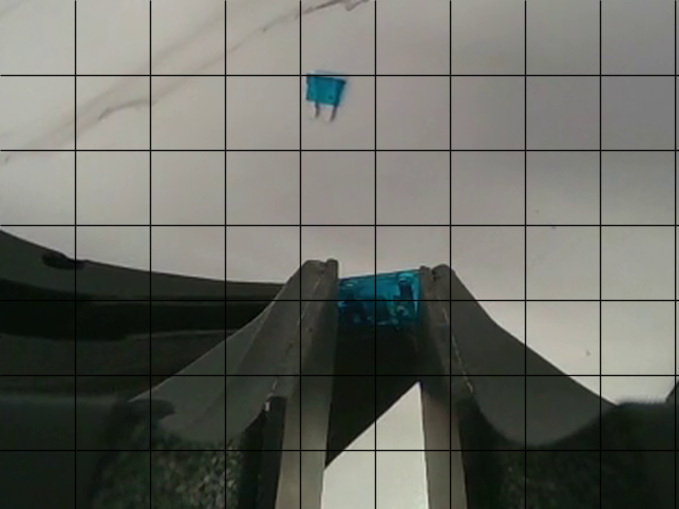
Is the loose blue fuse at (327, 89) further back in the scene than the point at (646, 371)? Yes.
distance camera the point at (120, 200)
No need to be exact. ~16 inches.
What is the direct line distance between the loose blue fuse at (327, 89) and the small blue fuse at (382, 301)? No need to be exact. ~7 inches.
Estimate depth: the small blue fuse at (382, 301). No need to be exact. ~6 inches.
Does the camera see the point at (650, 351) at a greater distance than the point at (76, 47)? No.
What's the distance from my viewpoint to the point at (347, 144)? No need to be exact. ~12 inches.
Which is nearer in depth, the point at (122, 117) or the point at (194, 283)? The point at (194, 283).
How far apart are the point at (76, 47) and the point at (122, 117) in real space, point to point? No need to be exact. ~3 inches.
